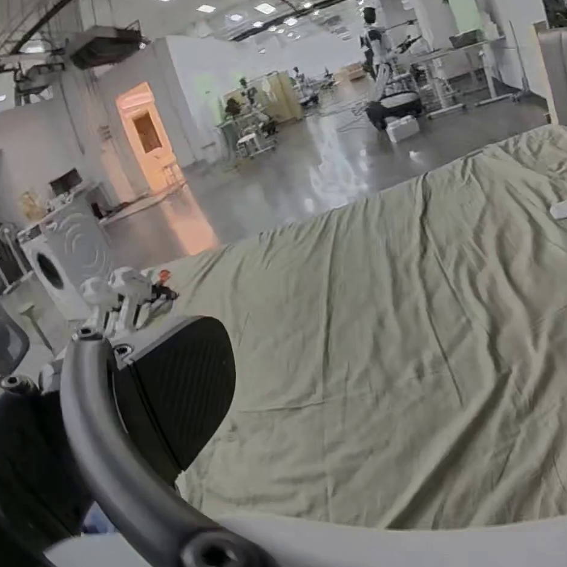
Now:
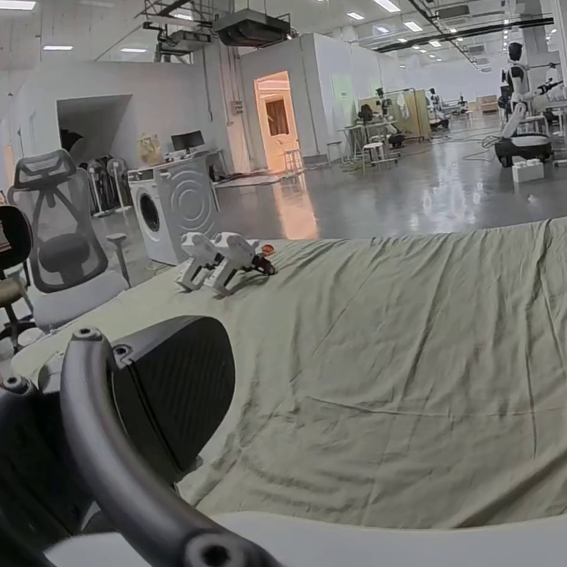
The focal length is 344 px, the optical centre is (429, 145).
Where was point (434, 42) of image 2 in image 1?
[289, 20]
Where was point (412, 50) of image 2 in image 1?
[269, 32]
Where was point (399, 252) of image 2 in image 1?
[287, 241]
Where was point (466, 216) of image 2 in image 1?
[358, 185]
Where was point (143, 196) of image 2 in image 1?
[39, 255]
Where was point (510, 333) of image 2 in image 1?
[407, 293]
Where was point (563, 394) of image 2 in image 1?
[473, 341]
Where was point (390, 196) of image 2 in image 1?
[277, 185]
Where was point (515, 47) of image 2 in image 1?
[369, 11]
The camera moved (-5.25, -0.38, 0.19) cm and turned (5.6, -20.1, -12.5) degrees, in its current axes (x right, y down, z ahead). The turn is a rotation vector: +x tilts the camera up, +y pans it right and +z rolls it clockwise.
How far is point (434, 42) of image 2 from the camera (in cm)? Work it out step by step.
In image 1: (289, 20)
Lens distortion: too large to triangulate
Depth by eye: about 768.6 cm
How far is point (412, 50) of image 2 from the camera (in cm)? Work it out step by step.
In image 1: (269, 32)
Lens distortion: too large to triangulate
Depth by eye: about 785.5 cm
